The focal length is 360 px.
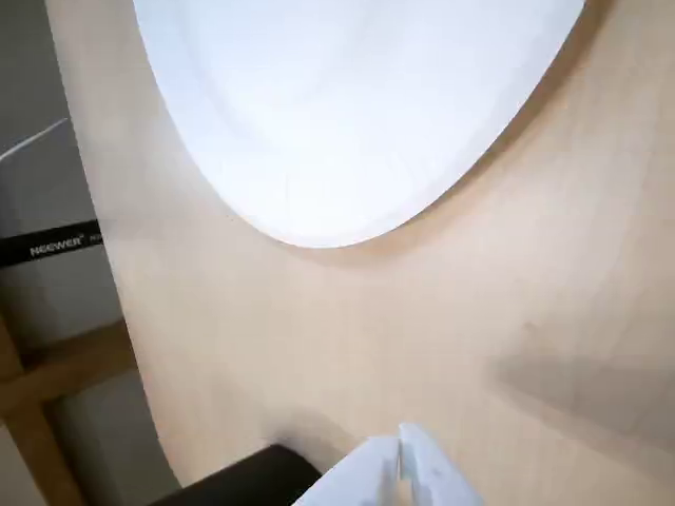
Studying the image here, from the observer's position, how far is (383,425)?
13.2cm

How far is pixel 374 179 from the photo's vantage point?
0.096m

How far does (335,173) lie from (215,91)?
0.220 feet

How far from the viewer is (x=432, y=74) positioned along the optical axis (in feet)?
0.256

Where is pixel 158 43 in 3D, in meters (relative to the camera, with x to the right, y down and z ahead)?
(-0.062, -0.097, 0.153)

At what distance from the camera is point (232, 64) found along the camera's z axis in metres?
0.129

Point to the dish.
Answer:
[347,105]

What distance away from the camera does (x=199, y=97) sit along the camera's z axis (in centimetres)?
14.7

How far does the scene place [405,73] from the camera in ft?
0.273

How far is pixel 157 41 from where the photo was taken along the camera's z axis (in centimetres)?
15.3

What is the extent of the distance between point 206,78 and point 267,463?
0.178 meters

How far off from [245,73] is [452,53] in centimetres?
7.7

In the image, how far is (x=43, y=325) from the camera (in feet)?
2.234

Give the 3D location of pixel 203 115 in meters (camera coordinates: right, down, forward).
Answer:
(-0.043, -0.066, 0.149)
